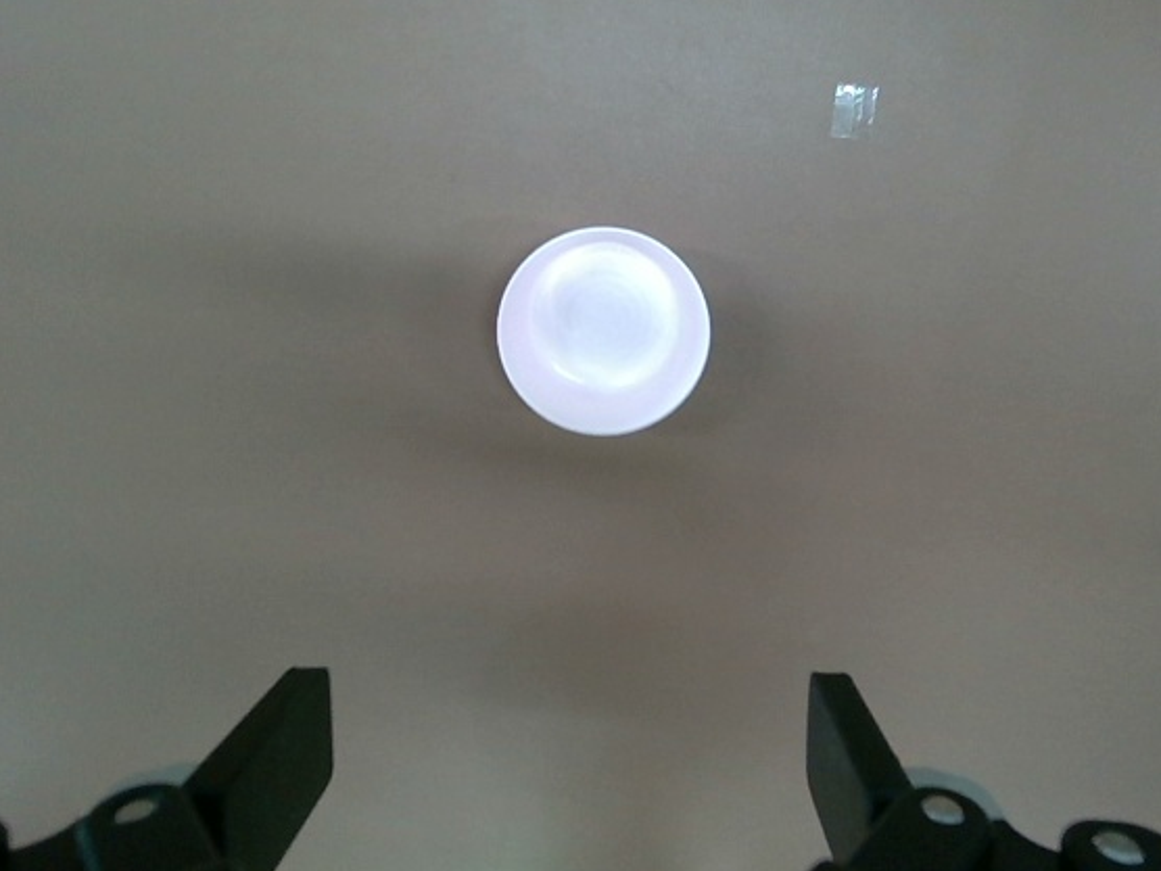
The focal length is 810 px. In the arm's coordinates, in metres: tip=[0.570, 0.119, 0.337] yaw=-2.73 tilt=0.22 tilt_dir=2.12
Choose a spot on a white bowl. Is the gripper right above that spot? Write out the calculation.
White bowl: pixel (602, 318)
Where the gripper would land: (589, 311)
Offset right in the image ≈ 0.009 m
Offset up in the image ≈ -0.005 m
Image right, in the arm's axes = (cos(yaw), sin(yaw)) = (cos(-2.73), sin(-2.73)) = (-0.916, -0.400)
Image up, in the arm's axes = (-sin(yaw), cos(yaw)) = (0.400, -0.916)
Move = offset right · image right + offset up · image up = 0.009 · (-0.916, -0.400) + (-0.005) · (0.400, -0.916) = (-0.010, 0.001) m
Goal = tip + move = (0.570, 0.119) + (-0.010, 0.001) = (0.560, 0.120) m
Distance to move = √((-0.010)² + 0.001²) = 0.010 m
Lined up (within 0.02 m)? 0.010 < 0.02, so yes
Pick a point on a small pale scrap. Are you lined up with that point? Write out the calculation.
Small pale scrap: pixel (857, 101)
Where the gripper would land: (589, 311)
Offset right in the image ≈ 0.160 m
Offset up in the image ≈ 0.120 m
Image right, in the arm's axes = (cos(yaw), sin(yaw)) = (cos(-2.73), sin(-2.73)) = (-0.916, -0.400)
Image up, in the arm's axes = (-sin(yaw), cos(yaw)) = (0.400, -0.916)
Move = offset right · image right + offset up · image up = 0.160 · (-0.916, -0.400) + 0.120 · (0.400, -0.916) = (-0.099, -0.174) m
Goal = tip + move = (0.570, 0.119) + (-0.099, -0.174) = (0.471, -0.055) m
Distance to move = √((-0.099)² + (-0.174)²) = 0.200 m
Lined up (within 0.02 m)? 0.200 ≥ 0.02, so no
